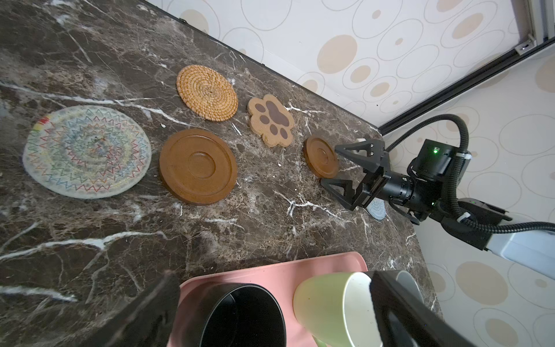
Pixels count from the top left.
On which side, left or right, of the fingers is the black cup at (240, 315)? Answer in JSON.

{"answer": "left"}

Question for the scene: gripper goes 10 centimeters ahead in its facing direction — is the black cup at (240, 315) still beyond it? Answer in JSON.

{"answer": false}

